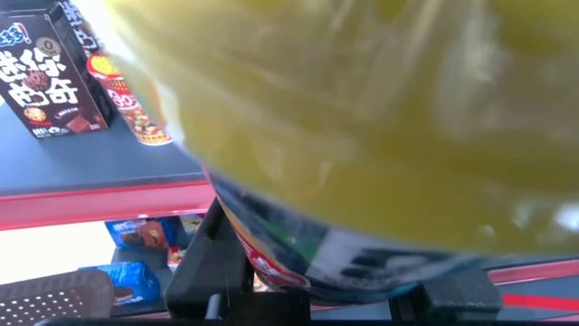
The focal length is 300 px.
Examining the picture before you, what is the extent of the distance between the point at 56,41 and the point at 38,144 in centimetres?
14.2

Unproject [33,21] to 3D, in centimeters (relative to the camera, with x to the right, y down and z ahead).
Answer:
(-25.6, -14.7, 29.3)

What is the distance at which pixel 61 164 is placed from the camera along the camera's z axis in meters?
0.35

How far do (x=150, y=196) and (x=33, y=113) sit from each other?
0.18 m

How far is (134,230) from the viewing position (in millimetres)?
729

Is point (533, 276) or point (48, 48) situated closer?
point (48, 48)

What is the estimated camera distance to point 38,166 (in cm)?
34.8

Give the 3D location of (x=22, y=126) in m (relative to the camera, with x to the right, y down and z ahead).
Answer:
(-0.359, -0.055, 0.393)

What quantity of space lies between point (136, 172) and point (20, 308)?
185mm

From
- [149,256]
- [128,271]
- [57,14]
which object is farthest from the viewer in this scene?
[149,256]

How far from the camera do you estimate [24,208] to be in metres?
0.33

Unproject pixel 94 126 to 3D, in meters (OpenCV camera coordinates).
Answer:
(-0.256, -0.054, 0.386)

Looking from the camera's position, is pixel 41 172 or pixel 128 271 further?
pixel 128 271

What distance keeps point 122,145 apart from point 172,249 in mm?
336

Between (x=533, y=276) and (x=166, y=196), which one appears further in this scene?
(x=533, y=276)

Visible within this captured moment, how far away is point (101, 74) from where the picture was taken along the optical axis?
0.984 feet

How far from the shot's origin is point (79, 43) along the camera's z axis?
1.120 ft

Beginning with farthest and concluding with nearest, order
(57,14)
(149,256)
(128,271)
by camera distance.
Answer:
(149,256) > (128,271) > (57,14)

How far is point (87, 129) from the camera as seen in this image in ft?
1.26

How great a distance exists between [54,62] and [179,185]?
0.19 m

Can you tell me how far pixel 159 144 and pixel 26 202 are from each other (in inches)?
6.02

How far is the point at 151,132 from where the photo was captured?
14.19 inches

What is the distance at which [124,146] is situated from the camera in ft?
1.22
